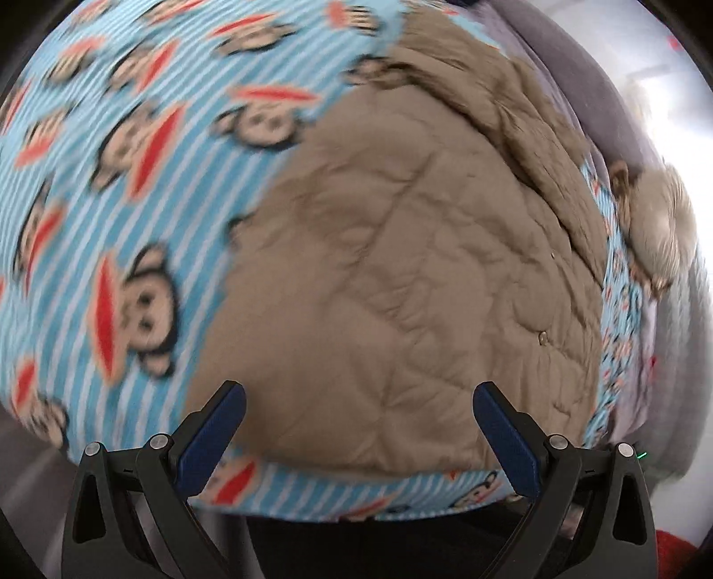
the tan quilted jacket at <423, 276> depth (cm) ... 19.4
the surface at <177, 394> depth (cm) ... 13.3
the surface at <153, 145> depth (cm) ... 12.1
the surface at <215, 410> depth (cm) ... 8.0
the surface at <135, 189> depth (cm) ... 12.0
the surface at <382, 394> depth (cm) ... 17.3
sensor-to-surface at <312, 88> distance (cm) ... 15.8
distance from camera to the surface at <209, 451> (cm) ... 7.1
